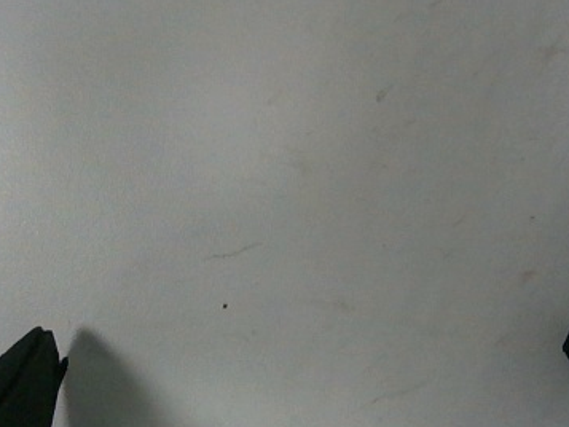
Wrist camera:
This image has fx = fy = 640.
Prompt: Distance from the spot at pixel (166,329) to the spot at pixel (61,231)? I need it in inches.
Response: 0.9 inches

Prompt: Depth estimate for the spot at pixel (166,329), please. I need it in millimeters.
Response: 99 millimeters

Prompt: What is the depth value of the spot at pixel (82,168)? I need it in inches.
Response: 3.8 inches

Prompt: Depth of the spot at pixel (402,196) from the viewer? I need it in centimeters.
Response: 10.1 centimeters

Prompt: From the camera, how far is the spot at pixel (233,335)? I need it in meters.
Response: 0.100 meters

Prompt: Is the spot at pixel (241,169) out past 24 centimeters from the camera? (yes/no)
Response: No

